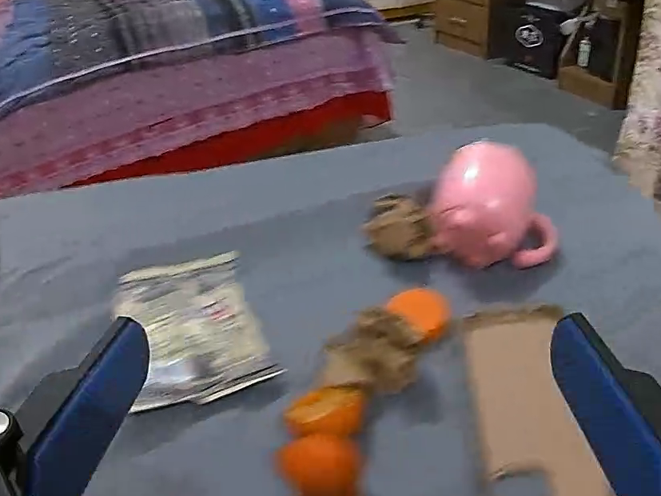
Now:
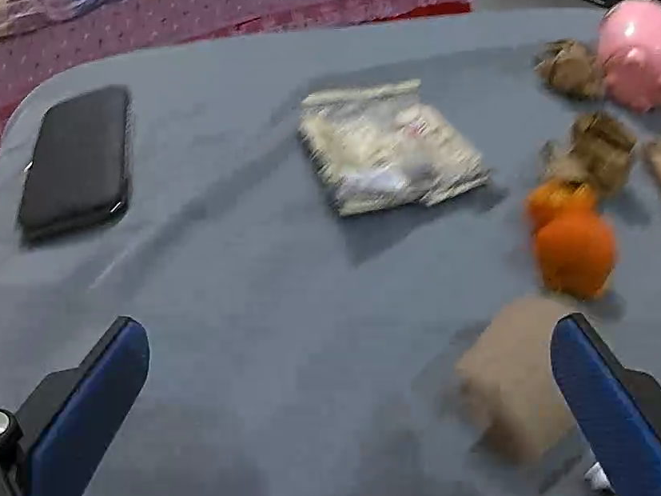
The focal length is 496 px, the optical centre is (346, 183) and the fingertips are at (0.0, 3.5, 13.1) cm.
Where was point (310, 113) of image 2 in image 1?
[127, 292]
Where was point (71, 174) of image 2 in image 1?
out of view
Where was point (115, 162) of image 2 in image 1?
out of view
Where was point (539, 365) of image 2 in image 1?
out of view
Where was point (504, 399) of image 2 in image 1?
out of view
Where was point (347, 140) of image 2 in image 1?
[151, 325]
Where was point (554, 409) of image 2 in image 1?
out of view
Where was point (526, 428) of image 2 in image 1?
out of view
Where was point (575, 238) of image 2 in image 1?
[314, 461]
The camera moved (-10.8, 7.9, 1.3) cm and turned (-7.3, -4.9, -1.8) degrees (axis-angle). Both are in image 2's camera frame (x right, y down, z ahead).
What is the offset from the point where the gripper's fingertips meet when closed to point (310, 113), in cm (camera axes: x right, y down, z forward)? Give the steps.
In image 1: (127, 292)
Lens distortion: too large to triangulate
Estimated depth ≈ 33.5 cm
Right of the camera = (x - centre x) * depth / focal length = (310 - 346) * 33.5 / 496 = -2.4 cm
Down from the camera = (y - centre y) * depth / focal length = (113 - 183) * 33.5 / 496 = -4.7 cm
From the fingertips = (right, down, depth) - fingertips = (-2.4, -4.7, 33.5) - (0.0, 3.5, 13.1) = (-2.4, -8.2, 20.4) cm
Is that point where the fingertips would close? no
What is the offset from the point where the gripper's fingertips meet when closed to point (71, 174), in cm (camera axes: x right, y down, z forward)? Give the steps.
In image 1: out of view, so can't triangulate
Estimated depth ≈ 29.6 cm
Right of the camera ≈ -18.4 cm
Down from the camera ≈ -0.6 cm
From the fingertips = (right, down, depth) - fingertips = (-18.4, -0.6, 29.6) - (0.0, 3.5, 13.1) = (-18.4, -4.1, 16.5) cm
Is that point where the fingertips would close? no
